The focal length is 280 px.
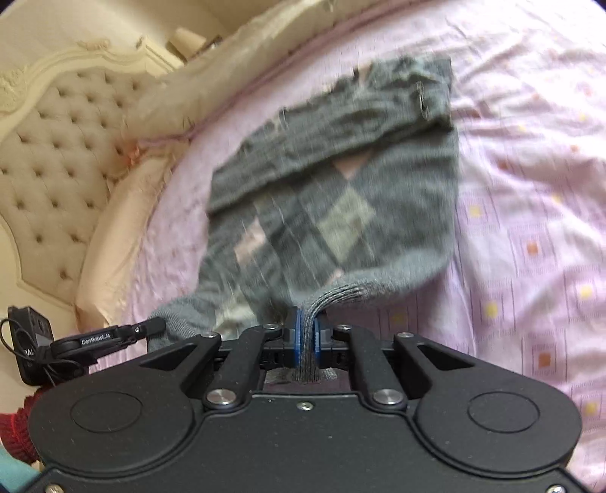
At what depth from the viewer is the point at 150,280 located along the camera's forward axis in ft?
1.918

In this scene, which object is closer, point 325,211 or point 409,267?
point 409,267

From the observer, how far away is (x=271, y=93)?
638 millimetres

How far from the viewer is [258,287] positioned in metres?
0.325

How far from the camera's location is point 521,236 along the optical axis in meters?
0.179

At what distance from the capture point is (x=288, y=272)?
311mm

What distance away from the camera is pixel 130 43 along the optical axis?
1.136 m

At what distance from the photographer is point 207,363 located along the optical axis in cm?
7.7

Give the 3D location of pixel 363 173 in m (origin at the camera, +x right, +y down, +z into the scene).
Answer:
(0.063, -0.085, 0.309)

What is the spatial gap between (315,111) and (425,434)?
48.1 cm

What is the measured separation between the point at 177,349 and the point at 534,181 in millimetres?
279

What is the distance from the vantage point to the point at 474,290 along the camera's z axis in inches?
7.50

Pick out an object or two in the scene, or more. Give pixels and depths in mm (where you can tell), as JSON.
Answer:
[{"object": "pink patterned bedspread", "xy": [530, 228], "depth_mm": 176}, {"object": "cream tufted headboard", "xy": [49, 152]}, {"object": "grey argyle sweater", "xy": [341, 205], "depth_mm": 308}]

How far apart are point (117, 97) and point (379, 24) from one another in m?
1.310

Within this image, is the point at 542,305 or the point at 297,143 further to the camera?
the point at 297,143

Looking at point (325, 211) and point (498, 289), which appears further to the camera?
point (325, 211)

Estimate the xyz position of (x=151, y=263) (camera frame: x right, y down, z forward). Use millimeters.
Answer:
(-384, 36, 622)

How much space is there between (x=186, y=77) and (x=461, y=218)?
4.083 ft
